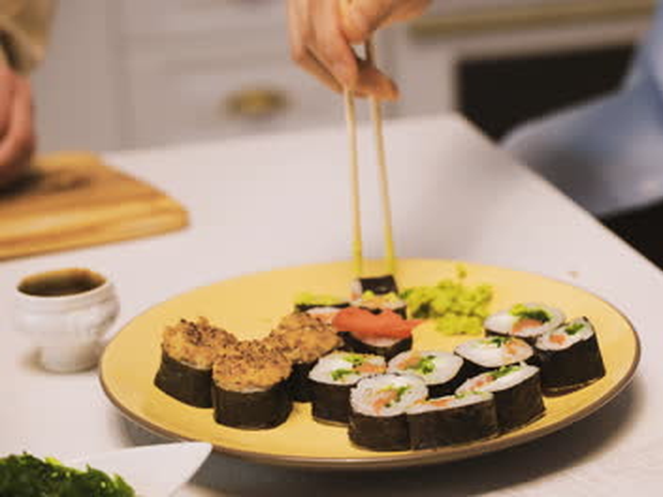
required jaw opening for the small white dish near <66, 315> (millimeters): 57
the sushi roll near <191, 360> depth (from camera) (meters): 0.861
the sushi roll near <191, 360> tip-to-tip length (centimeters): 4.2
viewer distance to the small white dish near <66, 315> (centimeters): 92.3
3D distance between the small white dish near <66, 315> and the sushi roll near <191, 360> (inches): 3.9
